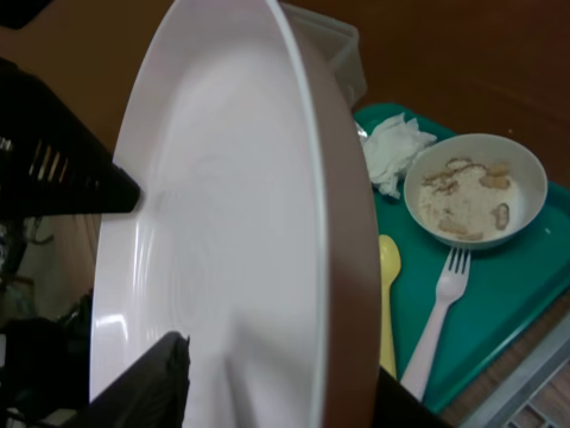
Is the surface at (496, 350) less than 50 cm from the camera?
yes

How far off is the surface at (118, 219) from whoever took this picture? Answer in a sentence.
The camera is 20 cm from the surface at (118, 219).

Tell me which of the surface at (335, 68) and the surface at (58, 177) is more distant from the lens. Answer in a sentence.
It's the surface at (335, 68).

